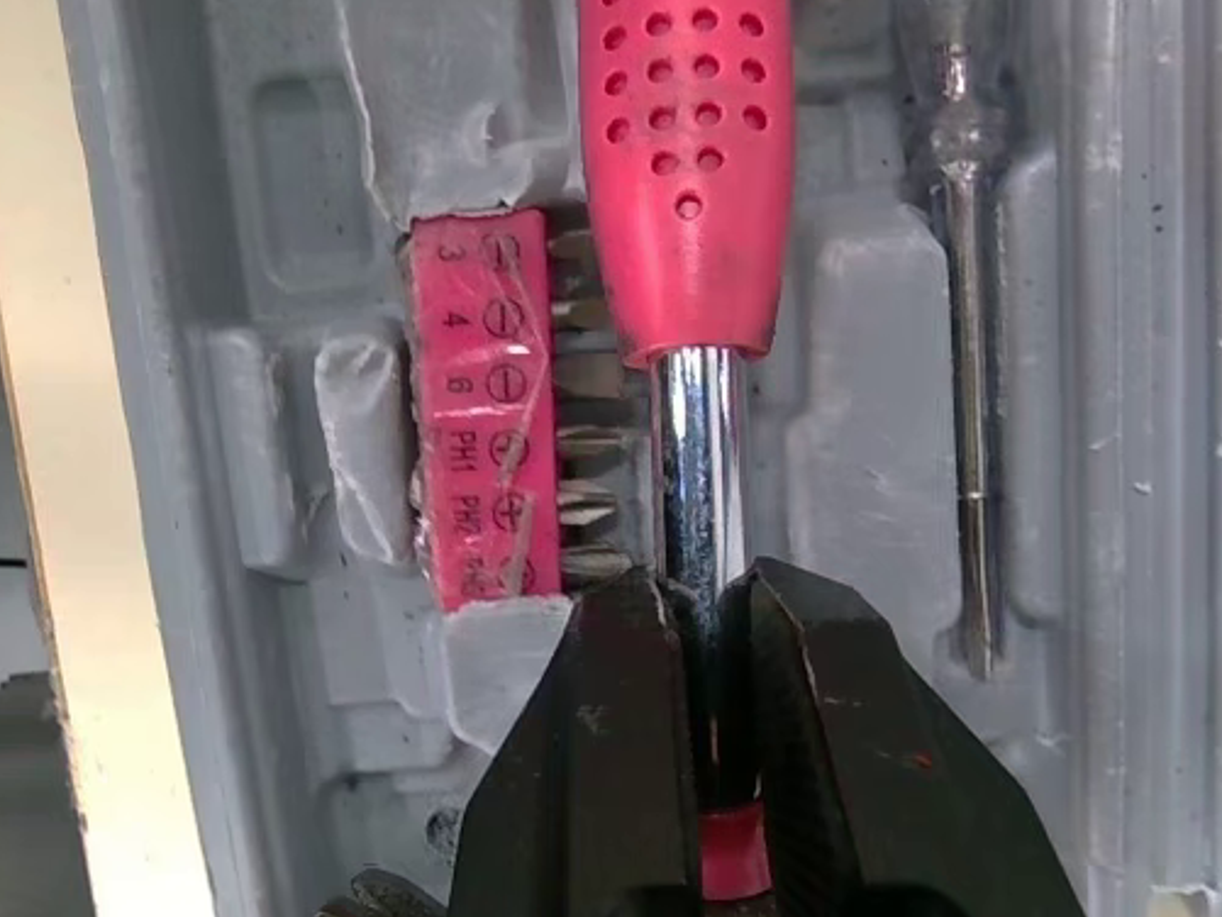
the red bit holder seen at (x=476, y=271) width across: 0.016 metres
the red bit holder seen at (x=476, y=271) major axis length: 0.046 metres
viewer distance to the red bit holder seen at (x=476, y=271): 0.114 metres
